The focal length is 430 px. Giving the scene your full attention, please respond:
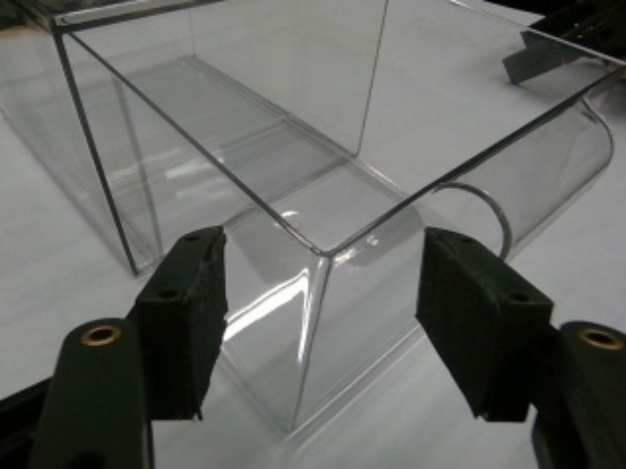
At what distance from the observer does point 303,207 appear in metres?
0.238

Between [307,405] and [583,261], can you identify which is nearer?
[307,405]

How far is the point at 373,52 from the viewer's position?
0.744ft

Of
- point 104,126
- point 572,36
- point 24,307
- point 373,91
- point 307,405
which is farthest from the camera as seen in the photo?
point 572,36

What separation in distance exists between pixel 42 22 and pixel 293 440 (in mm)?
147

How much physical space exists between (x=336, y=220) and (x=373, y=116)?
7.1 cm

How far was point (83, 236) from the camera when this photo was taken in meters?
0.206

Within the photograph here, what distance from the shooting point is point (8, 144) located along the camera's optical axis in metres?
0.254

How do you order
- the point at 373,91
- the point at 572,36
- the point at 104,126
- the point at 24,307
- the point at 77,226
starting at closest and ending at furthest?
the point at 104,126 → the point at 24,307 → the point at 77,226 → the point at 373,91 → the point at 572,36

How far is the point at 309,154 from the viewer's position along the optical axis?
270 millimetres

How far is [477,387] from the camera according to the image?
0.257ft

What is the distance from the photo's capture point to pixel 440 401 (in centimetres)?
16.6

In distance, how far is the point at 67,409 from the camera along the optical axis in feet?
0.171

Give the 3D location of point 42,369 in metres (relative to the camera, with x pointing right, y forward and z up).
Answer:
(-0.105, 0.156, -0.052)

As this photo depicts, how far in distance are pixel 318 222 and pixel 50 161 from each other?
5.99 inches

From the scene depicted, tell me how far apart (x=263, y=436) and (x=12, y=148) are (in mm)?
237

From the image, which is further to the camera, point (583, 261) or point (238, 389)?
point (583, 261)

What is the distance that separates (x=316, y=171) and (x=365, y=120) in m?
0.042

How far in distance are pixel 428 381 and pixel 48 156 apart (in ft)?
0.715

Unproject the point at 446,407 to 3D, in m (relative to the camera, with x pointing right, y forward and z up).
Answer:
(0.050, 0.164, -0.065)

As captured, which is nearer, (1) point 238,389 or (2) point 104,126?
(2) point 104,126

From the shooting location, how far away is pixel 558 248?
23.6 cm

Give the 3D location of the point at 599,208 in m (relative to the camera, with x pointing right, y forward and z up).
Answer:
(0.170, 0.265, 0.015)
